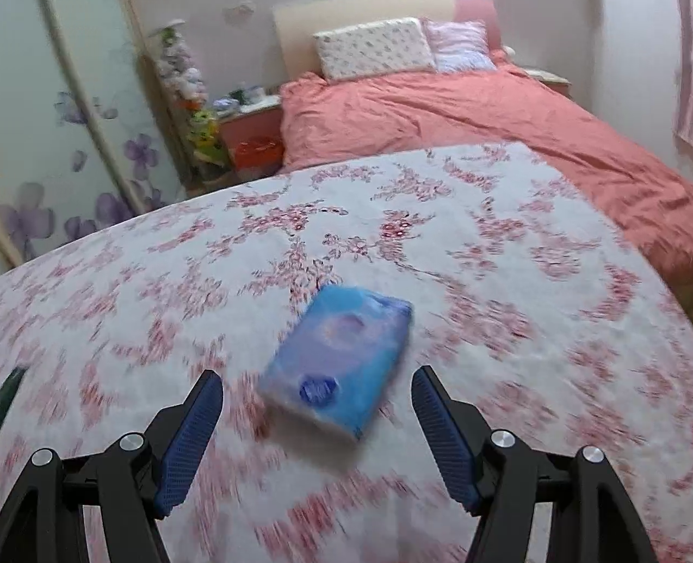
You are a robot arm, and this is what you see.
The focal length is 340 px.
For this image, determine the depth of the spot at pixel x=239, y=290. ~8.5 in
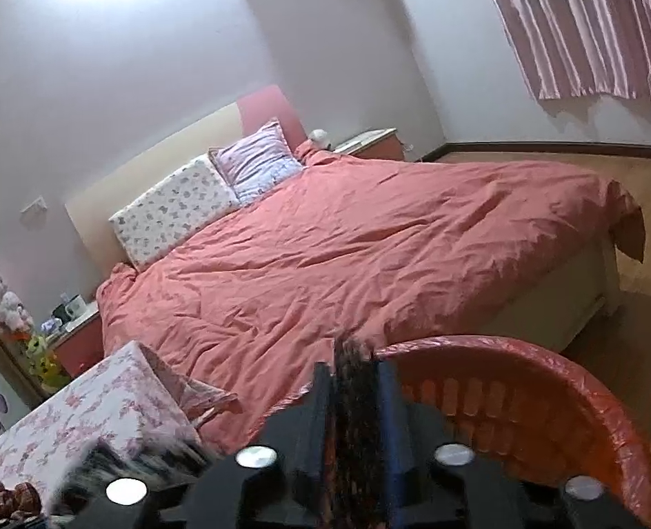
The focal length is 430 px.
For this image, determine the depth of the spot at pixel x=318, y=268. ~45.7 in
